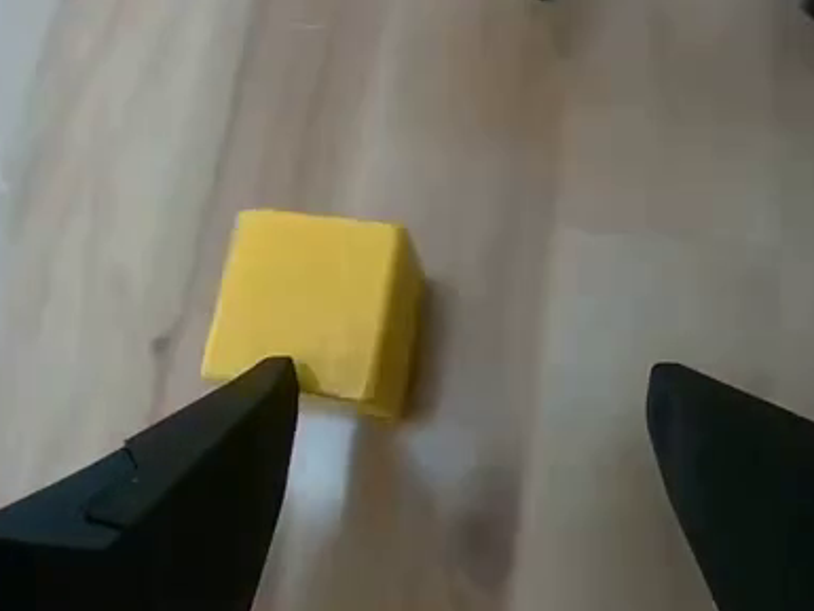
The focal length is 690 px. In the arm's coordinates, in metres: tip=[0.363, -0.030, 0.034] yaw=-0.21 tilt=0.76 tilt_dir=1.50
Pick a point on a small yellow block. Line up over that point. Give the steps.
Small yellow block: pixel (320, 284)
Spot straight below the gripper: (484, 425)
Offset right in the picture ≈ -0.024 m
Offset up in the picture ≈ 0.017 m
Picture right, in the arm's axes = (cos(yaw), sin(yaw)) = (cos(-0.21), sin(-0.21)) = (0.978, -0.208)
Picture up, in the arm's axes = (-sin(yaw), cos(yaw)) = (0.208, 0.978)
Move = offset right · picture right + offset up · picture up = -0.024 · (0.978, -0.208) + 0.017 · (0.208, 0.978) = (-0.020, 0.022) m
Target = tip + move = (0.363, -0.030) + (-0.020, 0.022) = (0.343, -0.008) m
Distance to move = √((-0.020)² + 0.022²) = 0.030 m
Lined up before the move (within 0.02 m)? 0.030 ≥ 0.02, so no
